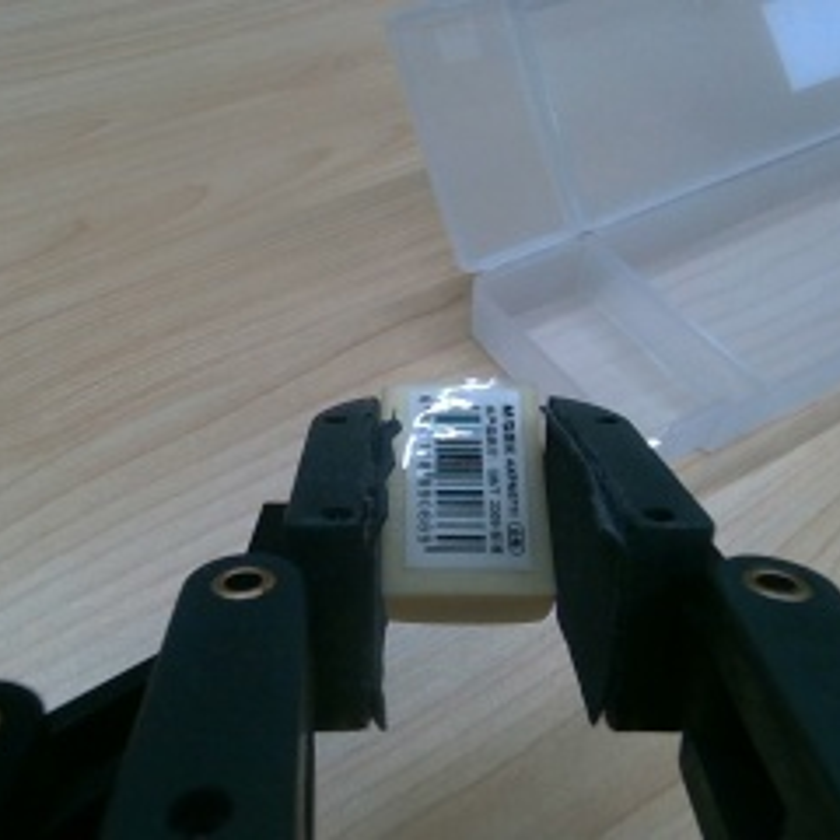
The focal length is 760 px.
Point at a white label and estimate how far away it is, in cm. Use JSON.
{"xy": [463, 442], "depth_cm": 10.6}
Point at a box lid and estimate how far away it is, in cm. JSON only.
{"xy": [596, 103], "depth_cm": 22.4}
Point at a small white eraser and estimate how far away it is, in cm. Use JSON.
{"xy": [467, 547], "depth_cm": 9.4}
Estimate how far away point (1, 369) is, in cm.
21.5
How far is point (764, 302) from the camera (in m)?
0.234
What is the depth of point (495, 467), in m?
0.103
